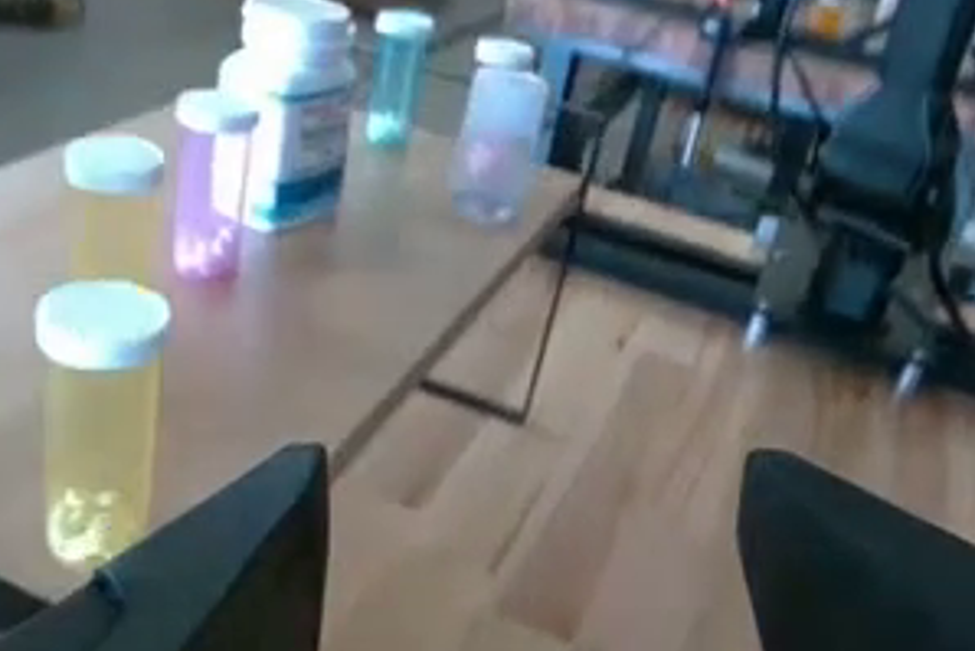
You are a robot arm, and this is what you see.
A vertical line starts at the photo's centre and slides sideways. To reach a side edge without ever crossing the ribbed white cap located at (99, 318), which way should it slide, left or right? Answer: Right.
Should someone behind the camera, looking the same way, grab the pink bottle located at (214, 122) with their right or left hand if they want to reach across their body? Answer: Right.
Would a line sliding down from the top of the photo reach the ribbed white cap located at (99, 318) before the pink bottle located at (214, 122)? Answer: No.
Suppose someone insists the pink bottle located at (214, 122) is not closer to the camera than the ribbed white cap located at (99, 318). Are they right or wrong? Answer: Right.
